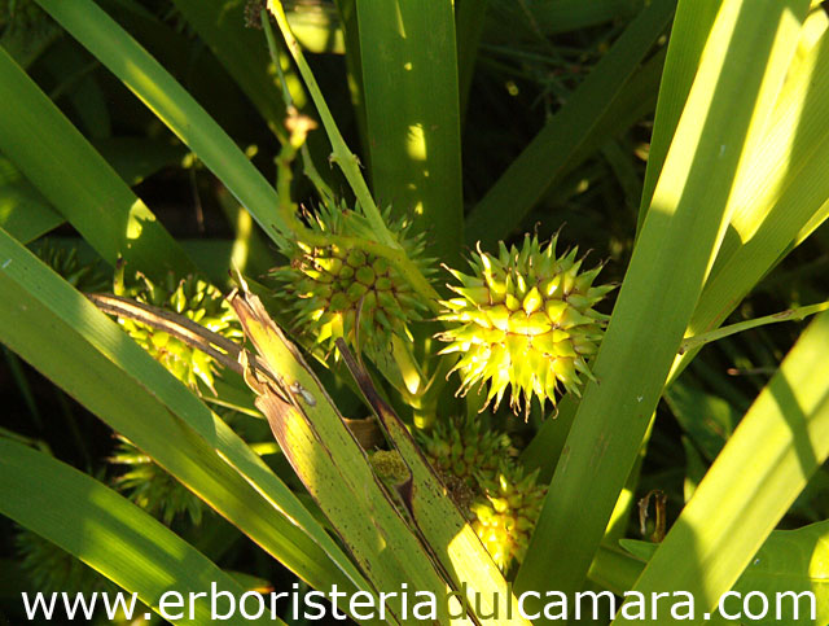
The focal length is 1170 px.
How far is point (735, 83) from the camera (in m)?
0.13
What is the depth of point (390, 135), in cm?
17.8
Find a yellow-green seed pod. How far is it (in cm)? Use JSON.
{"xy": [523, 323], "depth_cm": 14.0}
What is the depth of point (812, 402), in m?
0.13
